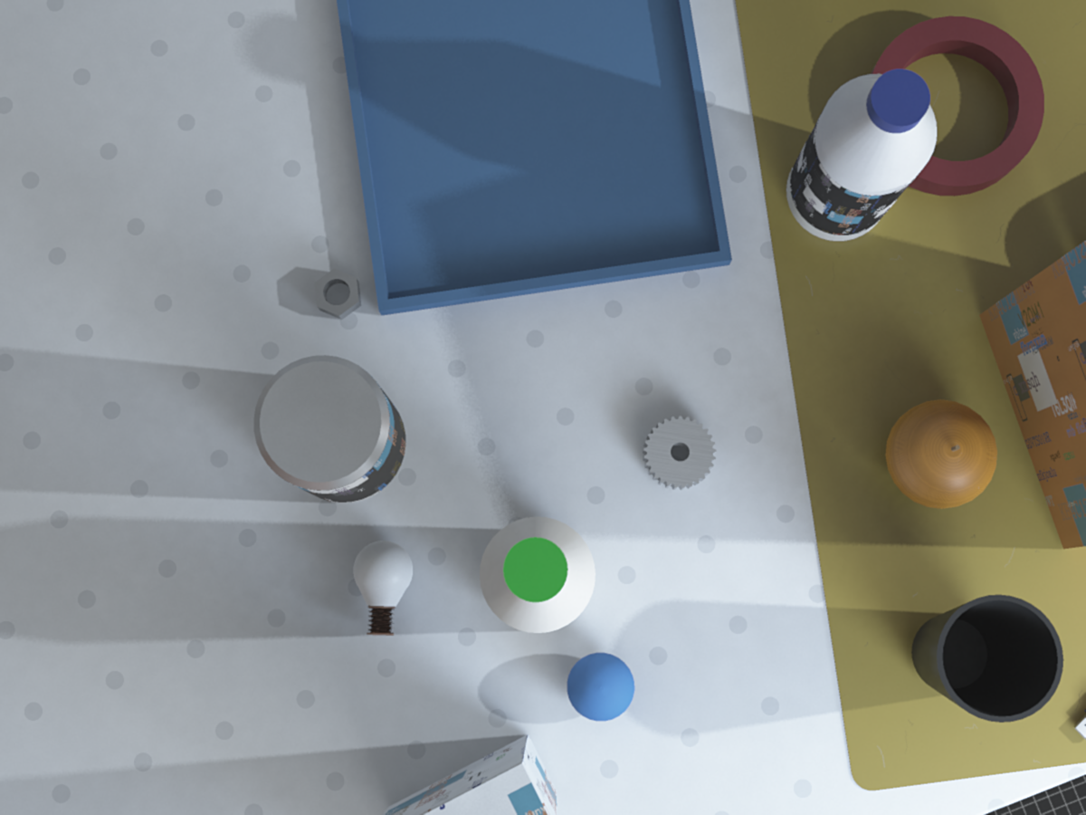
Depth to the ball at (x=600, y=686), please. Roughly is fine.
The ball at (x=600, y=686) sits about 94 cm away.
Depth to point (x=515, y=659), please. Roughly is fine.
Point (x=515, y=659) sits about 98 cm away.
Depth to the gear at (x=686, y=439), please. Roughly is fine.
The gear at (x=686, y=439) sits about 98 cm away.
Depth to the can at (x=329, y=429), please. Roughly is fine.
The can at (x=329, y=429) sits about 89 cm away.
